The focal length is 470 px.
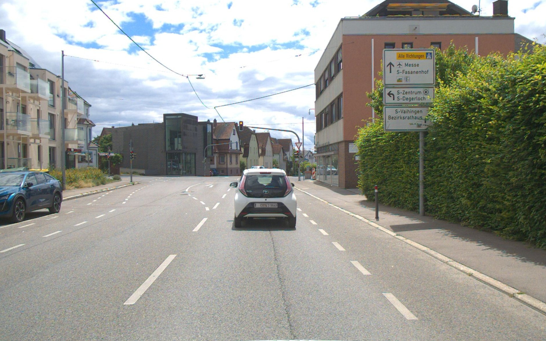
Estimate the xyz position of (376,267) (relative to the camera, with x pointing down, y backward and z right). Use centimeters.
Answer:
(143, -717, 161)

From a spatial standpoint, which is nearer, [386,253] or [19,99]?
[386,253]

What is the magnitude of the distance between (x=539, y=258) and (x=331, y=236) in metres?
4.29

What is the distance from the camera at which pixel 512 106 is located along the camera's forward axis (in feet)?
27.9

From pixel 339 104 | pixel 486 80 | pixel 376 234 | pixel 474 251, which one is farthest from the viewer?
pixel 339 104

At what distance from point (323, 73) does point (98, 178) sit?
20466 mm

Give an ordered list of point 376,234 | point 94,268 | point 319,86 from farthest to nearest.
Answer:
point 319,86
point 376,234
point 94,268

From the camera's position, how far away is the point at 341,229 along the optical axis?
11.5 meters

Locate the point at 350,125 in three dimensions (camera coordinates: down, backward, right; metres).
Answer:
(-2.76, -29.99, 4.98)

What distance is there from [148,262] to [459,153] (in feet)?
24.3

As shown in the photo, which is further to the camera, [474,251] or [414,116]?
[414,116]

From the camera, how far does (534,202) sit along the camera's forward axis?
8.14 metres

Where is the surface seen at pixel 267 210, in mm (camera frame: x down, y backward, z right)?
(923, -11178, -117)

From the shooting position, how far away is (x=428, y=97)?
1326 centimetres

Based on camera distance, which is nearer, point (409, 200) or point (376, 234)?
point (376, 234)

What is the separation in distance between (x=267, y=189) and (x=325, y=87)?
29.4m

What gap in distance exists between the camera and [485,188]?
9854 millimetres

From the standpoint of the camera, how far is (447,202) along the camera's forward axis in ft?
40.3

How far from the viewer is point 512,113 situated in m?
8.47

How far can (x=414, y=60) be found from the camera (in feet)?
43.5

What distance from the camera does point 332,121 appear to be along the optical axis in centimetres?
3588

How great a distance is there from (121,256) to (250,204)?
3.94 m

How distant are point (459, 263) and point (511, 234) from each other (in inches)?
102
